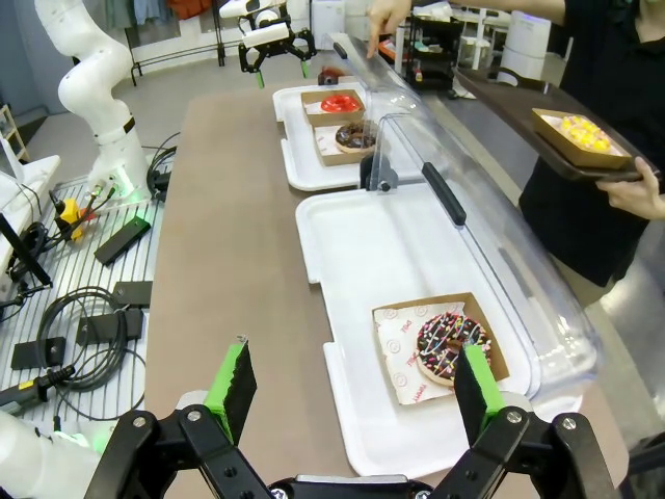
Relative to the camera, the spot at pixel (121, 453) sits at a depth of 82 mm.
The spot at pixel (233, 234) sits 612 mm from the camera.
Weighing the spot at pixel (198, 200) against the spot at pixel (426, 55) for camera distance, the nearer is the spot at pixel (198, 200).
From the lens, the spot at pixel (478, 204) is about 380 mm away.
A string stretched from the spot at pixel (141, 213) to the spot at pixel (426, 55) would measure 2589 mm.
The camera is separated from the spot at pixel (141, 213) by 875 mm.
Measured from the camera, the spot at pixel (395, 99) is 574 mm away.
